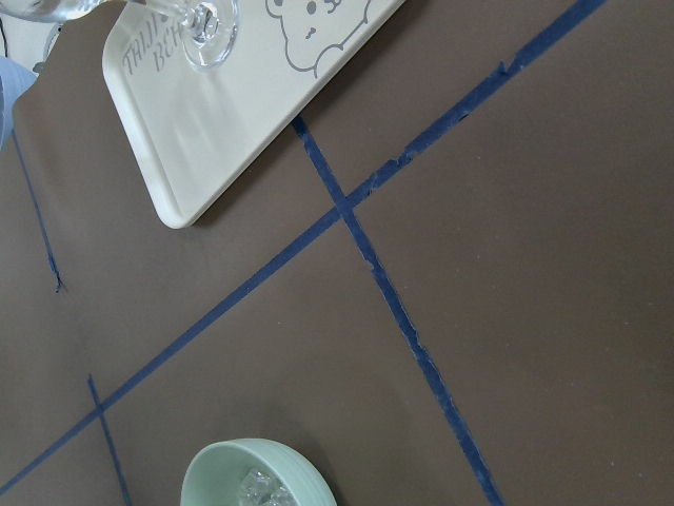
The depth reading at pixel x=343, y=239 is 33.4 centimetres.
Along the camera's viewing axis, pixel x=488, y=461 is 27.9 centimetres out.
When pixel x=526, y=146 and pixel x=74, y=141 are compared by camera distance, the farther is pixel x=74, y=141.
